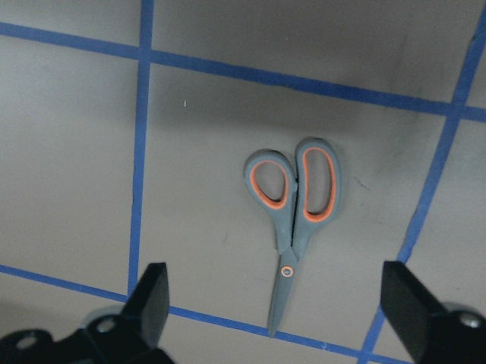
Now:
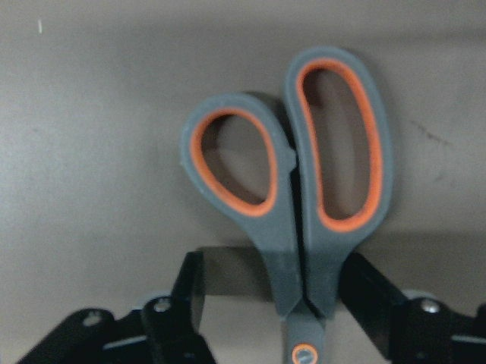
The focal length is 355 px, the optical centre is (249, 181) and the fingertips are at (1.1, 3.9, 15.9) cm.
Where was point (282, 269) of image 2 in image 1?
[283, 233]
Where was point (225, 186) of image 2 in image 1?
[263, 193]
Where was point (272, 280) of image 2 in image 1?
[278, 237]
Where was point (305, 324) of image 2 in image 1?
[289, 258]
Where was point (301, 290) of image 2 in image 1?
[290, 243]
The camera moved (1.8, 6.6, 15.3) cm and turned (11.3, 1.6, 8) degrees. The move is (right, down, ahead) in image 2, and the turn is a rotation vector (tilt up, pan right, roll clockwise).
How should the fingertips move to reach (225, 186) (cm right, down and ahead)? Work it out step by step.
In image 1: (263, 193)
Lens distortion: small
Corrected for the turn = (263, 193) rotated by (-11.3, -1.6, -8) degrees = (260, 263)
Disparity in y = 263 - 186 = 77 px
Pixels from centre = 263 - 181 = 82 px
Depth = (focal length * move down - pixels from centre * move ahead) / disparity = (355 * 6.6 - 82 * 15.3) / 77 = (2343 - 1254.6) / 77 = 1088.4 / 77 = 14.1 cm
Right of the camera = (x - centre x) * depth / focal length = (225 - 249) * 14.1 / 355 = -1.0 cm
Down from the camera = (y - centre y) * depth / focal length = (186 - 181) * 14.1 / 355 = 0.2 cm
From the fingertips = (right, down, depth) - fingertips = (-1.0, 0.2, 14.1) - (1.1, 3.9, 15.9) = (-2.1, -3.7, -1.8) cm
Between the fingers? no
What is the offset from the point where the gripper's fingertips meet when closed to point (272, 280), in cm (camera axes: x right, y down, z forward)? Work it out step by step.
In image 1: (278, 237)
Lens distortion: small, but the parallax is too slight for a reliable depth
Estimated depth ≈ 13.9 cm
Right of the camera = (x - centre x) * depth / focal length = (272 - 249) * 13.9 / 355 = 0.9 cm
Down from the camera = (y - centre y) * depth / focal length = (280 - 181) * 13.9 / 355 = 3.9 cm
From the fingertips = (right, down, depth) - fingertips = (0.9, 3.9, 13.9) - (1.1, 3.9, 15.9) = (-0.2, 0.0, -2.0) cm
Between the fingers? yes
